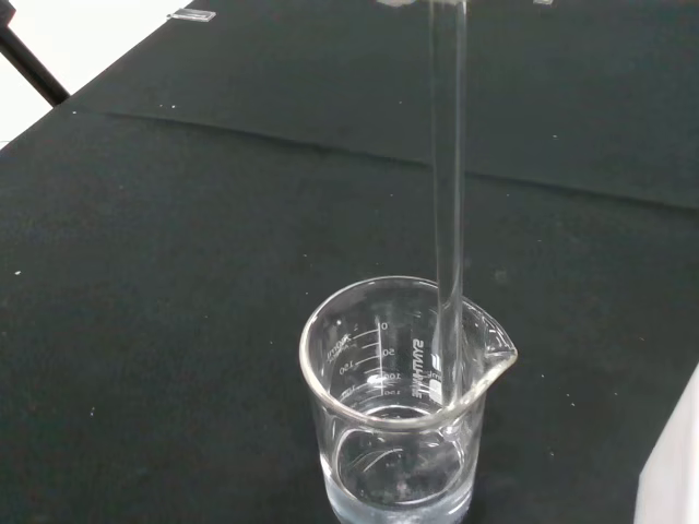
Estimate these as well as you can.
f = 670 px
How far is the point at (519, 236) from me, looking through this camera? Answer in cm.

41.3 cm

Is the point at (575, 27) nearer than 150 cm to the camera or not? (Y/N)

Y

Find the distance between the point at (575, 27) and the point at (519, 236). Answer in cm.

29.5 cm

Looking at this photo, is the point at (203, 117) or the point at (578, 389) farther from where the picture was taken?

the point at (203, 117)

